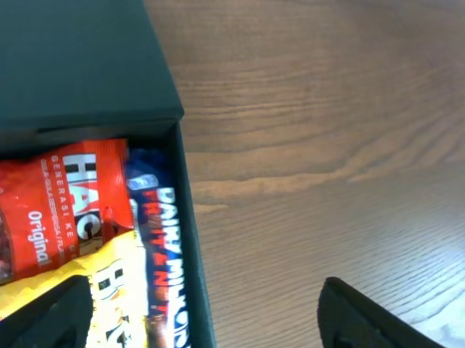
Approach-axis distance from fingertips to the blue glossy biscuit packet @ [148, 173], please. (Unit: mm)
104 millimetres
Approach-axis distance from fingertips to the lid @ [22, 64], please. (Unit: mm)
117 millimetres
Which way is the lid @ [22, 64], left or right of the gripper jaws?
left
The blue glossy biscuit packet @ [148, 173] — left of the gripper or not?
yes
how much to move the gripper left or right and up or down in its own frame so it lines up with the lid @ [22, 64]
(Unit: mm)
left: 99 millimetres and up: 51 millimetres
